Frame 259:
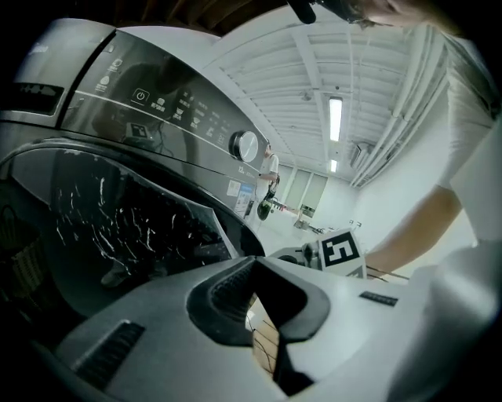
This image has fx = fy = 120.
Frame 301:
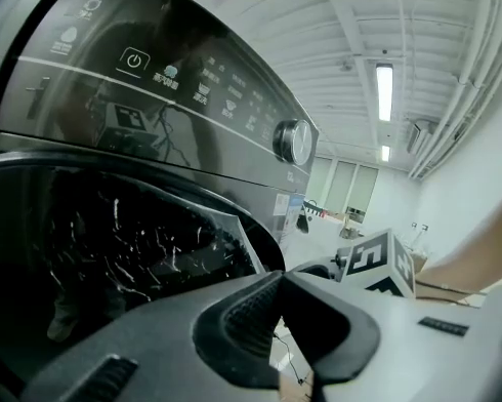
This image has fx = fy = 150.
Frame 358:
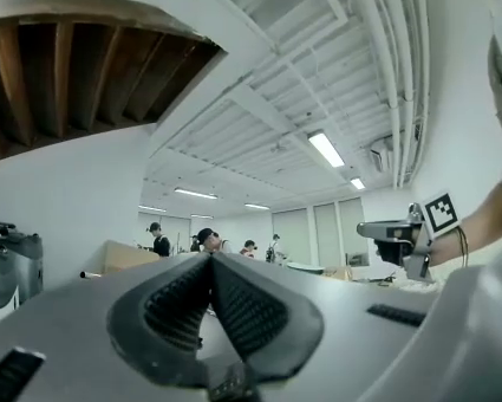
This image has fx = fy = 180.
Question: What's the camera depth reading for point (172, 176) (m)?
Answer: 3.63

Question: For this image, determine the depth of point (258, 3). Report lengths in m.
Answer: 0.76

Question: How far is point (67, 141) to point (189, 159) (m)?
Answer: 2.05

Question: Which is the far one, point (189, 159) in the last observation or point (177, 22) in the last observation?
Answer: point (189, 159) in the last observation

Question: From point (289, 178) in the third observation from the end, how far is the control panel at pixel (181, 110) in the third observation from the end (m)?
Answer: 5.86

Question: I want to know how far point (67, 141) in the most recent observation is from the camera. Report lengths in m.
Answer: 0.97

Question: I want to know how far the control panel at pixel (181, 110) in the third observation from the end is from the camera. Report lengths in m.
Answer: 0.12

